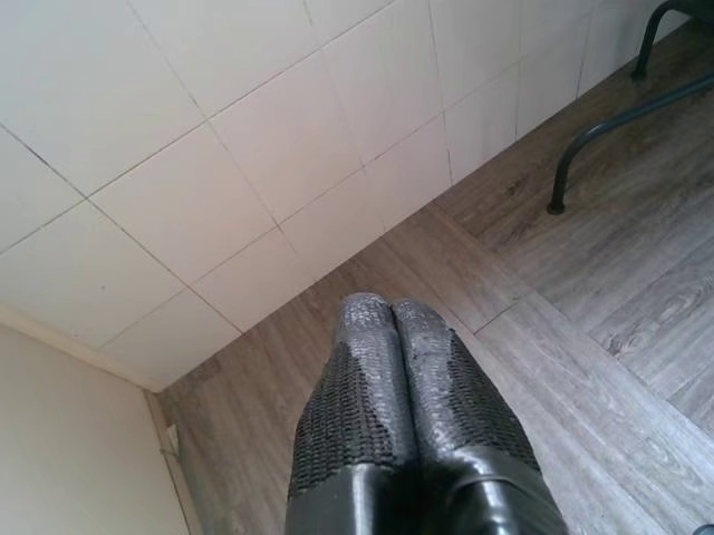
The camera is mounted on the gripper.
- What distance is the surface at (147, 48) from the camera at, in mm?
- Around 500 millimeters
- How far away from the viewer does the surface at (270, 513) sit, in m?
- Around 0.722 meters
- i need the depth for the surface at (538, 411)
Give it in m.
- Around 0.691 meters
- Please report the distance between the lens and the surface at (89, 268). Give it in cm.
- Around 63.0 centimeters
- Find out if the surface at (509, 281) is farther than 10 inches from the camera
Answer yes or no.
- Yes
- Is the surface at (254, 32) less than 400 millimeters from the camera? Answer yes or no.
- No
